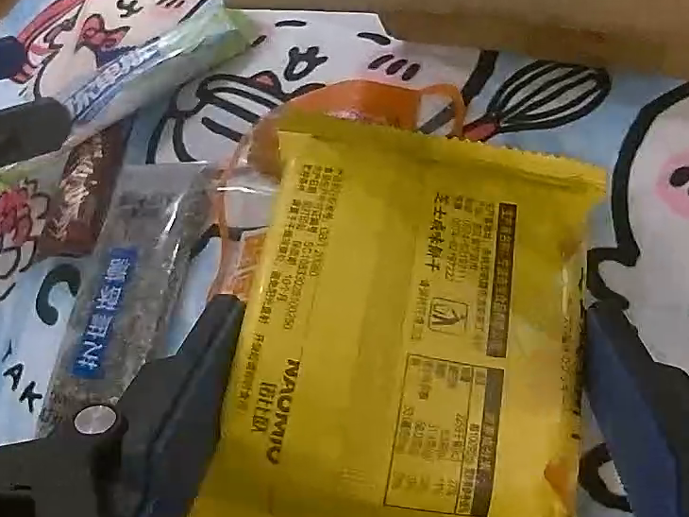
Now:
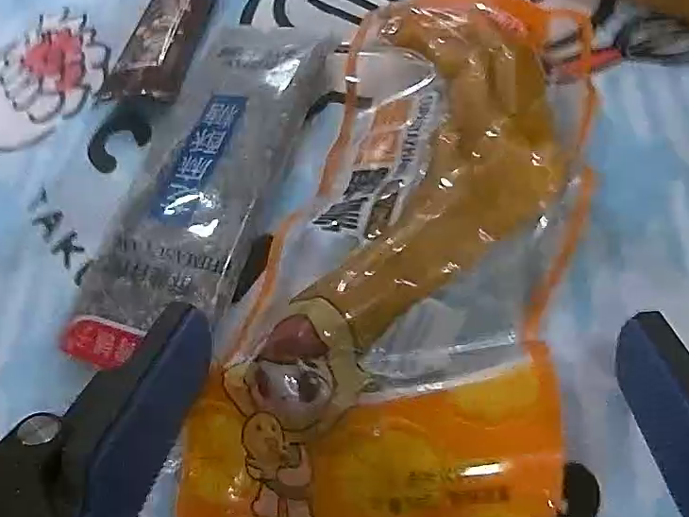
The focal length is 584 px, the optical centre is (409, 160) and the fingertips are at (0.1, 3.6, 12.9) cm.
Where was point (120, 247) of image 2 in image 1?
[55, 401]
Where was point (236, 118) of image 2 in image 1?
[129, 271]
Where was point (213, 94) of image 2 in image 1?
[113, 249]
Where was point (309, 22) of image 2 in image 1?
[199, 147]
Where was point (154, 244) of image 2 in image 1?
[76, 397]
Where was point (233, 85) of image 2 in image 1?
[128, 236]
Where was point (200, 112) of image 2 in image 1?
[104, 269]
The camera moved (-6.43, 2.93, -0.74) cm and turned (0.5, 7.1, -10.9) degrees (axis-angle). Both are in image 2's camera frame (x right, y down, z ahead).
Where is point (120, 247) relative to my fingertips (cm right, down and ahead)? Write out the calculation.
Match in image 1: (55, 401)
Lens distortion: too large to triangulate
Depth ≈ 13.8 cm
Right of the camera ≈ -7.5 cm
Down from the camera ≈ 2.3 cm
Offset = (right, down, depth) - fingertips = (-7.5, 2.3, 13.8) - (0.1, 3.6, 12.9) = (-7.6, -1.3, 0.9) cm
If I closed now, would that point be between the fingertips? no
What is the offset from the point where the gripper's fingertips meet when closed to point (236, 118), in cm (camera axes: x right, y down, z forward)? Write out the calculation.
Match in image 1: (129, 271)
Lens distortion: too large to triangulate
Depth ≈ 16.2 cm
Right of the camera ≈ -5.0 cm
Down from the camera ≈ -1.2 cm
Offset = (right, down, depth) - fingertips = (-5.0, -1.2, 16.2) - (0.1, 3.6, 12.9) = (-5.1, -4.8, 3.3) cm
If I closed now, would that point be between the fingertips? no
